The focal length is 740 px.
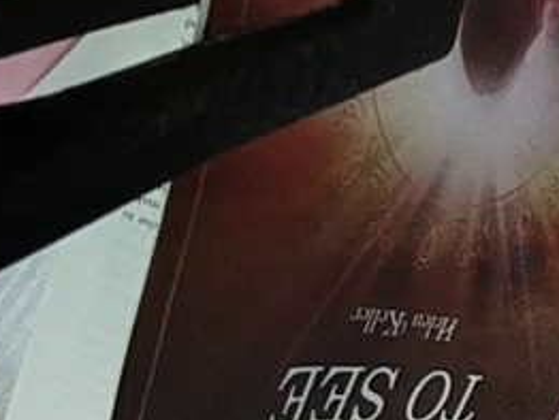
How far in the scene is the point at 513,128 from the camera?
0.149 metres

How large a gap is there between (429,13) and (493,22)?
0.049 metres

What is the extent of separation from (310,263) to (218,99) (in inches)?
2.06

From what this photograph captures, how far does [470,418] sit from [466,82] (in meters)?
0.082

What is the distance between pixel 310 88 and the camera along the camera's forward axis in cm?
8.5

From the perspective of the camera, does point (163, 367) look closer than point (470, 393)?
Yes

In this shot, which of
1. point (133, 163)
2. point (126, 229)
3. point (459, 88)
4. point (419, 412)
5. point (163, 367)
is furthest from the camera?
point (126, 229)

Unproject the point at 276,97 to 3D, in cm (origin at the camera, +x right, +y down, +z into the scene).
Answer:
(0.0, -1.3, 8.3)

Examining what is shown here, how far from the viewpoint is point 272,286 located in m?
0.120

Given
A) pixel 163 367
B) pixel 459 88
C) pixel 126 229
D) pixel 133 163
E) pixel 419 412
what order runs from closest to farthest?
pixel 133 163, pixel 163 367, pixel 459 88, pixel 419 412, pixel 126 229

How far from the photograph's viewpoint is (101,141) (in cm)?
7.1

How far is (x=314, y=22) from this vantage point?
0.084 m

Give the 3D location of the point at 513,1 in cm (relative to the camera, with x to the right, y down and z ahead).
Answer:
(4.7, -3.9, 13.7)

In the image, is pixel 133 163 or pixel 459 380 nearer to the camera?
pixel 133 163

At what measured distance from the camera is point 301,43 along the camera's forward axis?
0.082 m

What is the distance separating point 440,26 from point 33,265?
5.82 inches

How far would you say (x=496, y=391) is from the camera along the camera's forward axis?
6.78 inches

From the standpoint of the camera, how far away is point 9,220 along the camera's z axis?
67 millimetres

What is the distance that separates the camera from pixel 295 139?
112 millimetres

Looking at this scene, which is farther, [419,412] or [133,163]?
[419,412]

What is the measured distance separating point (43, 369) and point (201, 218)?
0.118 meters

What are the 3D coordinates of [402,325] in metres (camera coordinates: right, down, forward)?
(0.025, 0.023, 0.146)

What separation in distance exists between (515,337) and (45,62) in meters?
0.140
